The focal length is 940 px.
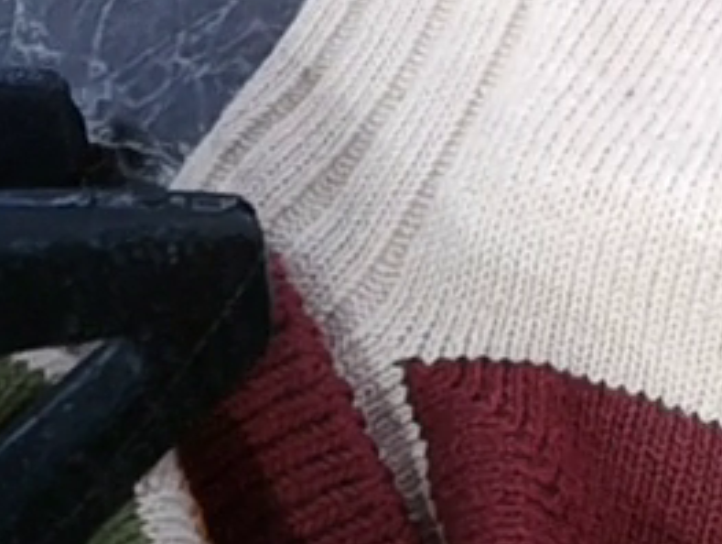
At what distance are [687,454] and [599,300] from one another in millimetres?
18

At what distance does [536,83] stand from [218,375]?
0.160 feet

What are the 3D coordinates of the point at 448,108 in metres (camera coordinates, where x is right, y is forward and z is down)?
(0.010, 0.108, -0.019)

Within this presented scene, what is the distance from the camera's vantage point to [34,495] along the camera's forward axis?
0.075 m

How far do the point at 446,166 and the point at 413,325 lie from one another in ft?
0.061

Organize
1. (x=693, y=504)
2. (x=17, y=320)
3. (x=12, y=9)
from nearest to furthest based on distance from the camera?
1. (x=17, y=320)
2. (x=693, y=504)
3. (x=12, y=9)

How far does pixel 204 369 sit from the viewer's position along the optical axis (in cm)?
8.6

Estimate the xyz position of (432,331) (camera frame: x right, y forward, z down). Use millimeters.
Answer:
(8, 102, 6)

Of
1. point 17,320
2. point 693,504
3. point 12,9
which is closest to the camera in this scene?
point 17,320

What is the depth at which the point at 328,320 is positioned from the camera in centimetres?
10.7

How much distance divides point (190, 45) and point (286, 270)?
0.130 feet

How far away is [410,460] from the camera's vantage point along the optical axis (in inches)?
3.91

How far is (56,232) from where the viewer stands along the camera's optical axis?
6.9 cm

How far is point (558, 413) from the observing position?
0.096 m

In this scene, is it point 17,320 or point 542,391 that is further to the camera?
point 542,391

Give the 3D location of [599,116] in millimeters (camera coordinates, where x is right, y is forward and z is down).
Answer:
(27, 102, -17)

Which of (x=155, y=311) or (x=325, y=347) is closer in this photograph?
(x=155, y=311)

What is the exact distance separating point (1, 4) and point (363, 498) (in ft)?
0.338

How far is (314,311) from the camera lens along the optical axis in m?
0.107

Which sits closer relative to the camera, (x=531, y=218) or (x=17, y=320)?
(x=17, y=320)

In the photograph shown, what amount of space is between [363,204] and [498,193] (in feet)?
0.052

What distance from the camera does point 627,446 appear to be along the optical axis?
92 millimetres

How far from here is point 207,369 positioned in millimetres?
87
